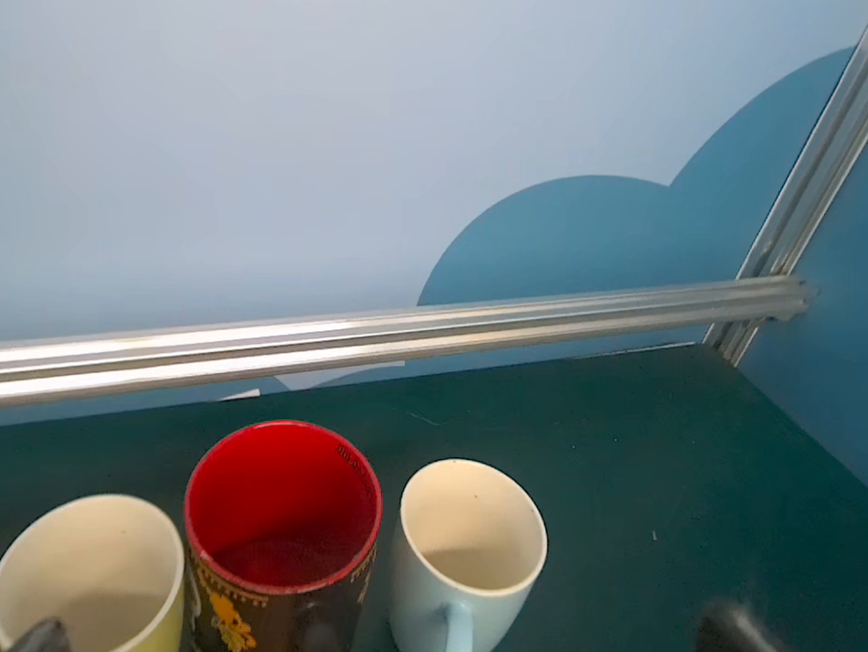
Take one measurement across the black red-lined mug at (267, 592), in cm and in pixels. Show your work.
Real size ≈ 8.2 cm
Edge pixels: (191, 581), (360, 606)
Size in pixels = √((360 - 191)² + (606 - 581)²) = 171 px
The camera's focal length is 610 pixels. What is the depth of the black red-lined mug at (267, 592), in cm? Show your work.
Distance = focal length × real size / size in pixels = 610 × 8.2 / 171 = 29.3 cm
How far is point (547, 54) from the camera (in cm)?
46.2
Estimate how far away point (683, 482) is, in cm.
53.8
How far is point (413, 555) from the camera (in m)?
0.310
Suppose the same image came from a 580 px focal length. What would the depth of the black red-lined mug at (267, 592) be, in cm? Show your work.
Distance = focal length × real size / size in pixels = 580 × 8.2 / 171 = 27.8 cm
